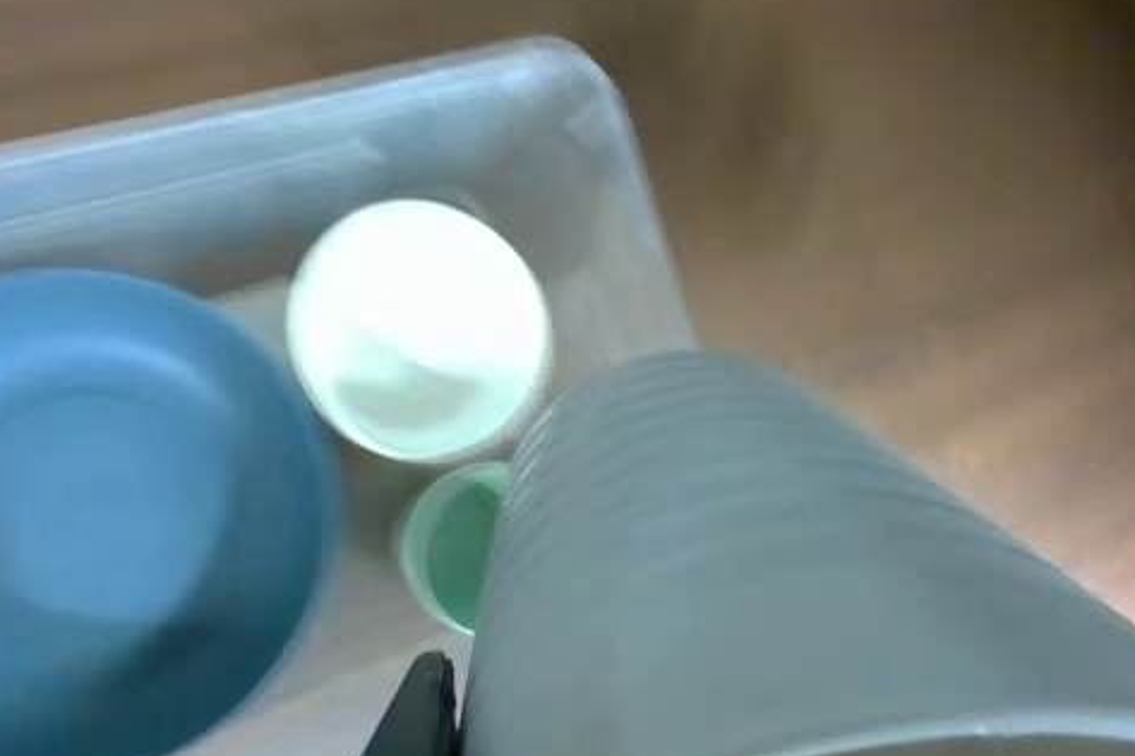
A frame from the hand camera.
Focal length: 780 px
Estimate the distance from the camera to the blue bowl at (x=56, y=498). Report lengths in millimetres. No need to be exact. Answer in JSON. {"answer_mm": 348}
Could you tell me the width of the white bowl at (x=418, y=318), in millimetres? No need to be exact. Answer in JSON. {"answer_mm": 124}
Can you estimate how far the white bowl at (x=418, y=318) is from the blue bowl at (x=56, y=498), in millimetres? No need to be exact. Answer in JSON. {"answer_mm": 191}
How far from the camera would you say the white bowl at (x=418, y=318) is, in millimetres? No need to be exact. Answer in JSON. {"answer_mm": 409}
